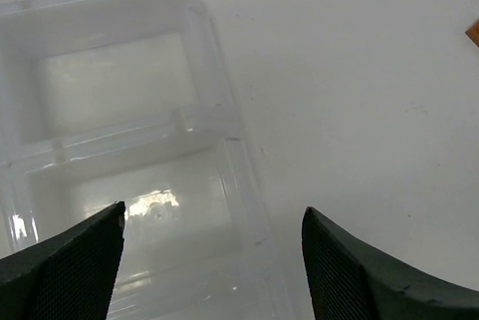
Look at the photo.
In the approach direction, what's the distance between the fingertips and the tray near (209, 55)?
21.9 centimeters more.
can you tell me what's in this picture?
a clear plastic tray with compartments sits on a pale surface, with two dark gripper fingers at the bottom and a bit of something orange-brown at the top right edge.
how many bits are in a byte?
eight bits
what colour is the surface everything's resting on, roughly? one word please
white
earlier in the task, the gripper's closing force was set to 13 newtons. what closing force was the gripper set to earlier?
13 newtons
What is the lateral distance, with direction, from the gripper tips to the tray near (209, 55)?
1.2 centimeters to the left to line up with the tray near (209, 55).
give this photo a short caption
clear divided tray below a gripper
